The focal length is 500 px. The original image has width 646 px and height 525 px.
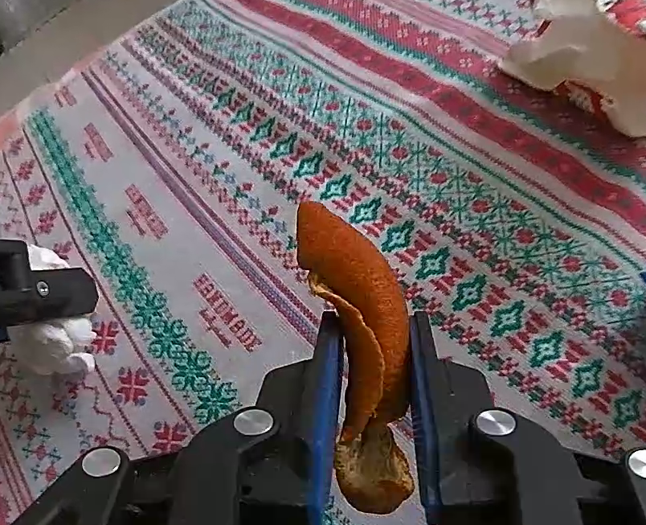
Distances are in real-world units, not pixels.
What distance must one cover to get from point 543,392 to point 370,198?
0.332 ft

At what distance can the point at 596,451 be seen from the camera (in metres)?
0.13

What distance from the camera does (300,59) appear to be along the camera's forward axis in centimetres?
24.9

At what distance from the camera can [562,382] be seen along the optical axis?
14.4cm

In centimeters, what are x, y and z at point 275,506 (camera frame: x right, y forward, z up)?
(-0.8, 6.8, -3.7)

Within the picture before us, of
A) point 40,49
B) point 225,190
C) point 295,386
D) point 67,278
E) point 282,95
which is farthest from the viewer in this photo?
point 40,49

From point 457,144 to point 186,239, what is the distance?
12.3 cm

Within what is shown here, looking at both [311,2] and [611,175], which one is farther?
[311,2]

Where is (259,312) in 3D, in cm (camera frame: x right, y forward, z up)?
(-2.4, 18.4, -1.9)

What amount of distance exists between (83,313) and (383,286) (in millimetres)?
127

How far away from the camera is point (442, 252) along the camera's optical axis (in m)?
0.18

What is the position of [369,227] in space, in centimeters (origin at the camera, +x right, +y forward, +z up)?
(1.8, 19.0, 1.4)

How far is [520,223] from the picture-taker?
177 millimetres

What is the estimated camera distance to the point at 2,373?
19.8 centimetres

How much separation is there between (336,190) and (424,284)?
5.7cm

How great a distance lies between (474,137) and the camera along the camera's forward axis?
0.20 metres

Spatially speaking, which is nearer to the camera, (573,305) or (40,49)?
(573,305)

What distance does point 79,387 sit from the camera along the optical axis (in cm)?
18.7

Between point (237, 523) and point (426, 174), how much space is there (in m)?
0.16

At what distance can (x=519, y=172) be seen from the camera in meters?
0.19

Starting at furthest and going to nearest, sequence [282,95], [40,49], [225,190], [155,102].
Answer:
[40,49]
[155,102]
[282,95]
[225,190]

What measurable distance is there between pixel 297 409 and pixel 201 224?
0.14 m

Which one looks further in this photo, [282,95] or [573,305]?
[282,95]
